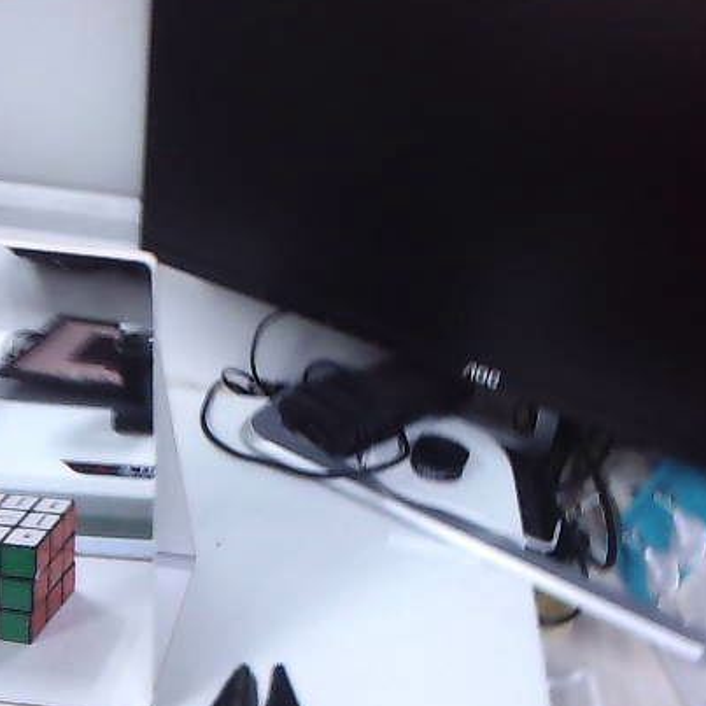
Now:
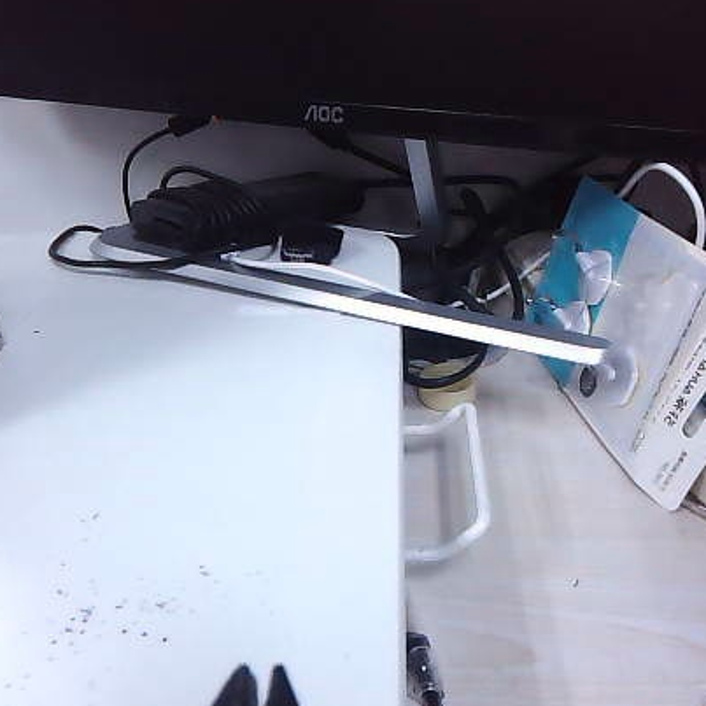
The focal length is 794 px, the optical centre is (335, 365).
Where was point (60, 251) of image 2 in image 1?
[212, 423]
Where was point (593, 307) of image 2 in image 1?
[683, 566]
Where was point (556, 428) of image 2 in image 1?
[640, 670]
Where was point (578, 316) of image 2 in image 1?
[669, 569]
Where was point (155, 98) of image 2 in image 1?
[319, 316]
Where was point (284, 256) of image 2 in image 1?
[416, 470]
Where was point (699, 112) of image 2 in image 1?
out of view
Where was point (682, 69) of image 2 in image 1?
out of view
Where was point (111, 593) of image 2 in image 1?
out of view
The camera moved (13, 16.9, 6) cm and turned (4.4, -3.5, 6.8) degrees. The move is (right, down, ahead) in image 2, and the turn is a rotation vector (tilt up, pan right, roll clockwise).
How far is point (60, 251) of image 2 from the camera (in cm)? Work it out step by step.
Same point in image 1: (212, 423)
Lens distortion: small
With the camera's turn undone = (212, 423) rotated by (-4.4, 3.5, -6.8) degrees = (272, 495)
Parallax in y = 495 - 251 = 244 px
Pixels from centre = 495 - 365 = 130 px
Depth = (focal length * move down - pixels from centre * move ahead) / parallax = (794 * 16.9 - 130 * 6) / 244 = (13418.6 - 780) / 244 = 12638.6 / 244 = 51.8 cm
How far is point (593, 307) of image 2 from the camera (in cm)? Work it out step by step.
Same point in image 1: (683, 566)
Lens distortion: small
With the camera's turn undone = (683, 566) rotated by (-4.4, 3.5, -6.8) degrees = (777, 591)
Parallax in y = 591 - 307 = 284 px
Pixels from centre = 591 - 365 = 226 px
Depth = (focal length * move down - pixels from centre * move ahead) / parallax = (794 * 16.9 - 226 * 6) / 284 = (13418.6 - 1356) / 284 = 12062.6 / 284 = 42.5 cm
